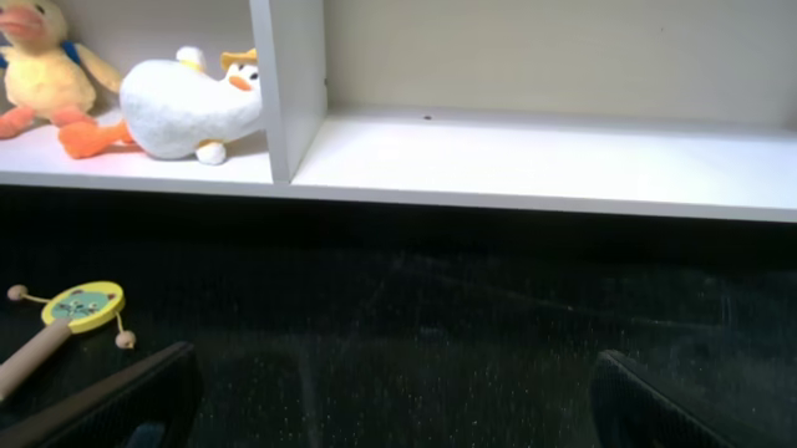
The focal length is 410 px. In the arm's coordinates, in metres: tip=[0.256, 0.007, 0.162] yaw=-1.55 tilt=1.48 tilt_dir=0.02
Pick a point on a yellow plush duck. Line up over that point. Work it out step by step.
Yellow plush duck: at (51, 92)
Where the gripper would land: below the picture
Gap right in the picture ≈ -0.317 m
Gap up in the picture ≈ 0.296 m
Picture right, in the arm's axes = (cos(yaw), sin(yaw)) = (cos(-1.55), sin(-1.55)) = (0.021, -1.000)
Picture up, in the arm's axes = (-sin(yaw), cos(yaw)) = (1.000, 0.021)
Move = gap right * picture right + gap up * picture up = -0.317 * (0.021, -1.000) + 0.296 * (1.000, 0.021) = (0.289, 0.323) m
Goal = tip + move = (0.256, 0.007) + (0.289, 0.323) = (0.545, 0.330) m
Distance to move = sqrt(0.289^2 + 0.323^2) = 0.433 m
Lined up to begin with (within 0.02 m)? 0.433 >= 0.02, so no
